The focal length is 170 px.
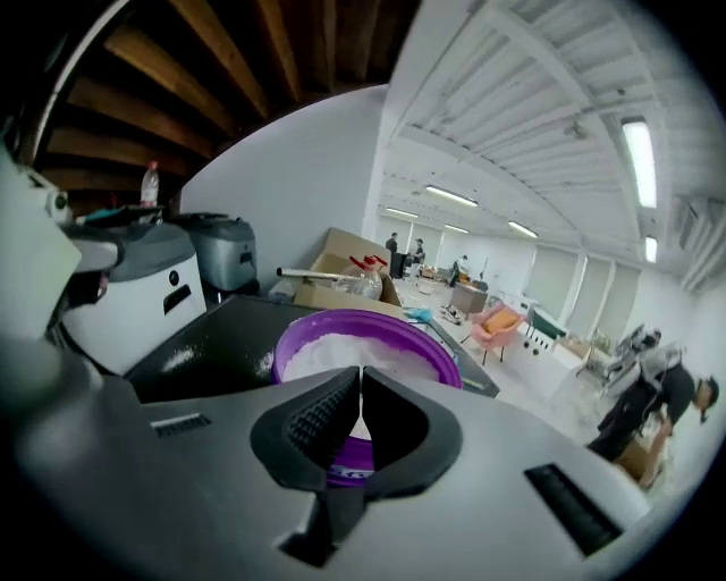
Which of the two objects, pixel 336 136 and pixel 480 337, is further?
pixel 480 337

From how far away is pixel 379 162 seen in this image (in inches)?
58.12

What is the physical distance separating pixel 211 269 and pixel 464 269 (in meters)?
5.85

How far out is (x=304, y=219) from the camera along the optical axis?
130.7 centimetres

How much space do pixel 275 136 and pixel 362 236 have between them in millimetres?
1116

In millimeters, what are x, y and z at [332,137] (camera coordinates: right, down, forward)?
(-244, -1177, 1111)

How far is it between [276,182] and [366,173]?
0.74 metres

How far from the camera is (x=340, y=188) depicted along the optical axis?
50.28 inches

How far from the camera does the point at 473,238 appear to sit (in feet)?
15.38

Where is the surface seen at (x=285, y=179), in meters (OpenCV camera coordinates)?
(-0.619, -0.835, 1.166)

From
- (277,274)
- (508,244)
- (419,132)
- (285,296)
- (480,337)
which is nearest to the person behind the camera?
(277,274)

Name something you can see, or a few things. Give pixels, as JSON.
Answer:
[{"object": "tub", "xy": [342, 338]}]

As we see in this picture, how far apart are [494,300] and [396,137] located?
504.8 centimetres

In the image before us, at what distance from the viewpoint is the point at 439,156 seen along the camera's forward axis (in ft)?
6.84

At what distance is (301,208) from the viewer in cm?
127.3

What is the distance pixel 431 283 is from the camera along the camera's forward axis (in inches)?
210.94

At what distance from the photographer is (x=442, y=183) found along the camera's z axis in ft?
10.01

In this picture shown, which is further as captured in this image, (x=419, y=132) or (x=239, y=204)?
(x=419, y=132)
